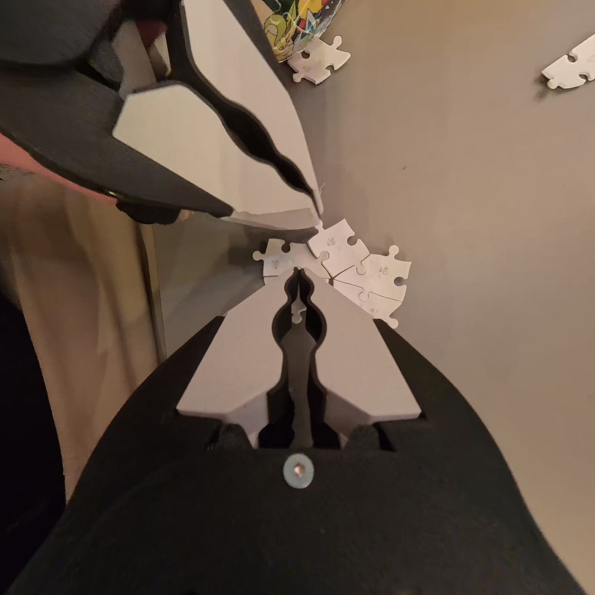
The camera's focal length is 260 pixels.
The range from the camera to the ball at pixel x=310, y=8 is 4.6 inches.
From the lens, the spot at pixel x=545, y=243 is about 5.6 inches away.
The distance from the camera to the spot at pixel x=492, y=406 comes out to 5.4 inches.
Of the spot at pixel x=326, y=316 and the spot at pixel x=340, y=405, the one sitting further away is the spot at pixel x=326, y=316.
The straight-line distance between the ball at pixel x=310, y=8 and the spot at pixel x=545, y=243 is 6.7 inches.
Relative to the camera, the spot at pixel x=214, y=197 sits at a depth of 3.6 inches.
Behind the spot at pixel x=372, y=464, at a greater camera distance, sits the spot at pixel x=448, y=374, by 3.6 inches.
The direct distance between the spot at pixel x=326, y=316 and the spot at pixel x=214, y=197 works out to 2.3 inches.
